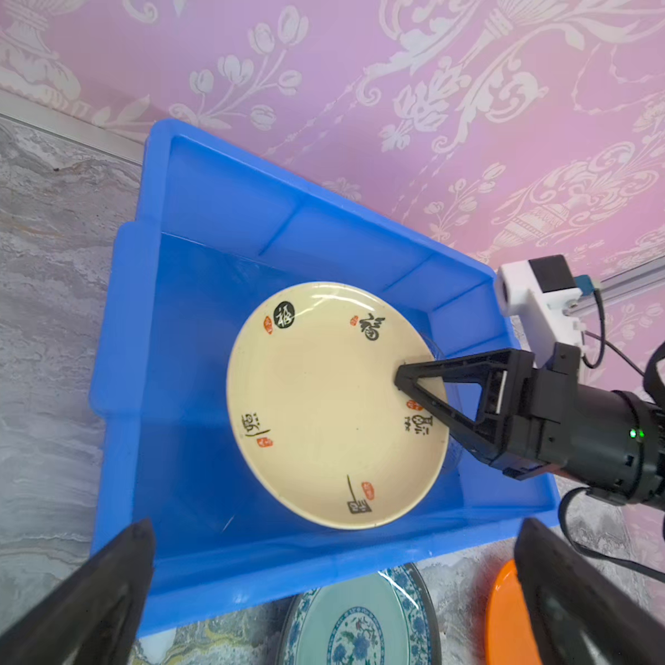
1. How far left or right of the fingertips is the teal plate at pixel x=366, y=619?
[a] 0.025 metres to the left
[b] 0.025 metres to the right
b
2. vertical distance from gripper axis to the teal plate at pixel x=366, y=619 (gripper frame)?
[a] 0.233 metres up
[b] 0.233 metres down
b
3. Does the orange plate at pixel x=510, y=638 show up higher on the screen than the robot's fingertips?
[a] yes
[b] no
b
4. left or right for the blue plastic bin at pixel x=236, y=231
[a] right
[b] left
b
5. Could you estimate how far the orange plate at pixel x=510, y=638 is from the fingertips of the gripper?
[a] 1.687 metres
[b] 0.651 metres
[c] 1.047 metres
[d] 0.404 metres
d
